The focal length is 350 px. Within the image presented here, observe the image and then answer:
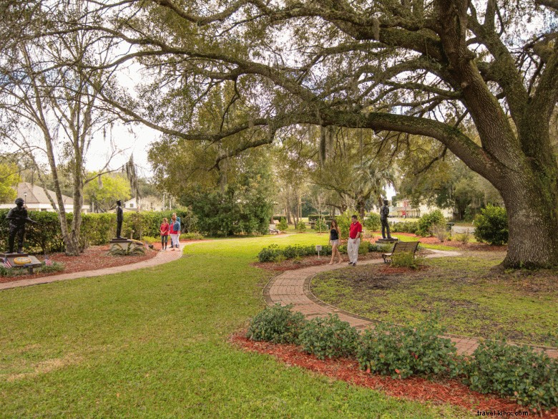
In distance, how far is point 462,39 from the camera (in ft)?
23.6

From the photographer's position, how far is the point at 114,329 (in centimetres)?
501

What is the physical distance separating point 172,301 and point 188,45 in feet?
19.4

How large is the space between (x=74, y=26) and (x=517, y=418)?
854 centimetres

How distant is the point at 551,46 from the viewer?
9484mm

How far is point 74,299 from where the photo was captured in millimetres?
6969

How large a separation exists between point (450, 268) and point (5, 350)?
10219mm

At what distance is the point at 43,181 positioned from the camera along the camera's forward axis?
13367 mm

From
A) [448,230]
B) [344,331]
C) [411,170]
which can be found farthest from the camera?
[448,230]

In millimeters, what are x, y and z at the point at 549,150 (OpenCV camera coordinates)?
(6473, -1423, 8305)

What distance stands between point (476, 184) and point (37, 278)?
41.1 meters

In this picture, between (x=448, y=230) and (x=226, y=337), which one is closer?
(x=226, y=337)

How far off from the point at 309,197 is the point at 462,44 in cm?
4356

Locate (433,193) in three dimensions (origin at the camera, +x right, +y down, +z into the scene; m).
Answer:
(21.02, -2.14, 47.03)

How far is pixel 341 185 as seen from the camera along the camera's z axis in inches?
885

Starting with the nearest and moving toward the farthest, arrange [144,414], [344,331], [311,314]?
[144,414] < [344,331] < [311,314]

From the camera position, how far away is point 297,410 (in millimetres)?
2799

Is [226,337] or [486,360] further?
[226,337]

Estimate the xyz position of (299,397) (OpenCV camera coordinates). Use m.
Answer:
(0.18, 1.63, 3.01)

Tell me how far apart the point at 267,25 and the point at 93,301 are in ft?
20.9

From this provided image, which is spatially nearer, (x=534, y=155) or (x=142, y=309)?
(x=142, y=309)

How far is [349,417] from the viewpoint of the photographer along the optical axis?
268 cm

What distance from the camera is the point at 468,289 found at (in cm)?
737
